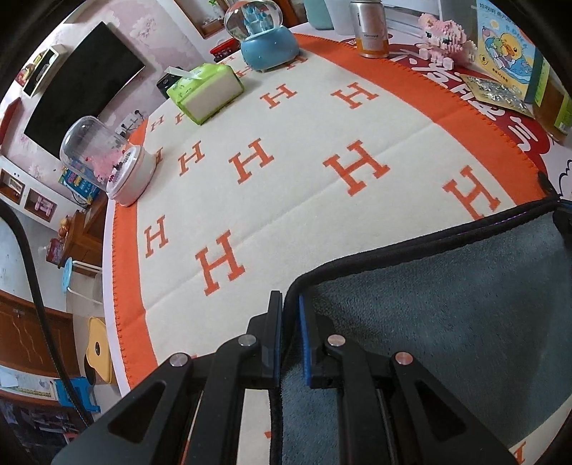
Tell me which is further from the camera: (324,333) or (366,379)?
(324,333)

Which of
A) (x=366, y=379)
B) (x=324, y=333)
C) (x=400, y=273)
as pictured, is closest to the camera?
(x=366, y=379)

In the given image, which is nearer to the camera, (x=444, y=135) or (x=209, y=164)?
(x=444, y=135)

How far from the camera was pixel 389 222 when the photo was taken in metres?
0.149

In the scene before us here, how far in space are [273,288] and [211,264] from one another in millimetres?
67

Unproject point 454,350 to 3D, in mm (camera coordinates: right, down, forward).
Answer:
(102, 65, 91)

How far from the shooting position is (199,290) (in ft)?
0.618

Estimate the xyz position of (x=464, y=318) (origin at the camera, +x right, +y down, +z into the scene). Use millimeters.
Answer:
(111, 47, 96)

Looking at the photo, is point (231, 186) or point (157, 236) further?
point (157, 236)

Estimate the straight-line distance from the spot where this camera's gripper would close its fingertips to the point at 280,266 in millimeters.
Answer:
42

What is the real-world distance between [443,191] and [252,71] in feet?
1.270

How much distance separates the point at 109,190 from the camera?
0.273 meters

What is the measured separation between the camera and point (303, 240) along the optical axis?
0.169m

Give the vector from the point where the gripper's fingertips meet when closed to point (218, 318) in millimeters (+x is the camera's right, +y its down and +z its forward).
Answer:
(-55, 29, 41)

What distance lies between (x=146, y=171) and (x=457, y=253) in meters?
0.399

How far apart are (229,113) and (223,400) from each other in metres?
0.338

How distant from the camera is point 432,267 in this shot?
0.384 feet

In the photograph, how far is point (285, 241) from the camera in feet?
0.571

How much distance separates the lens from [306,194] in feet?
0.599

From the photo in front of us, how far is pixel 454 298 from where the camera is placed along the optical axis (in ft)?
0.340

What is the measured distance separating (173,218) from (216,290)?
0.116 meters

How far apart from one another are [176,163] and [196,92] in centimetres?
11.3

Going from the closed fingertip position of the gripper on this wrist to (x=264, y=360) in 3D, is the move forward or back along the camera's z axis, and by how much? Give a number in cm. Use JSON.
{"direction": "back", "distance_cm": 6.0}

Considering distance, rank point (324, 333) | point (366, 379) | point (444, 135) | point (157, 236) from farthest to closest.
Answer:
point (157, 236), point (444, 135), point (324, 333), point (366, 379)

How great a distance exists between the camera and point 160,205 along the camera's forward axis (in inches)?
10.23

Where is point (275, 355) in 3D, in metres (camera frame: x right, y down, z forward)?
(-0.003, 0.041, 0.072)

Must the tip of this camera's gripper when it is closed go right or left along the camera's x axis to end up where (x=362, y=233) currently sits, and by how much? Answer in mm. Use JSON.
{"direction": "right", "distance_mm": 57}
